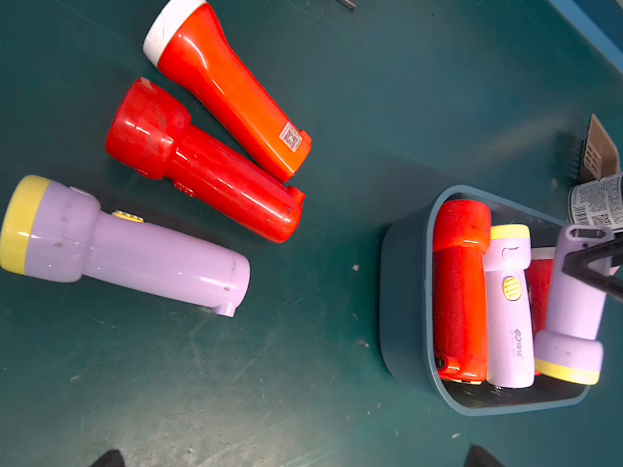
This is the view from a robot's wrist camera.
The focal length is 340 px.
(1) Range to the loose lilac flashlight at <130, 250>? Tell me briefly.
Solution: About 17.3 cm.
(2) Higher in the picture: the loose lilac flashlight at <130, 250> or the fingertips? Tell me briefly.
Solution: The loose lilac flashlight at <130, 250> is higher in the picture.
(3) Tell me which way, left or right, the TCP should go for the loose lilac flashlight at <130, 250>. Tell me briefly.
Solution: Hmm, left.
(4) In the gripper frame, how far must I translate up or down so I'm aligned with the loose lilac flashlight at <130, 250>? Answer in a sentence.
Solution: The loose lilac flashlight at <130, 250> is 1.2 cm up.
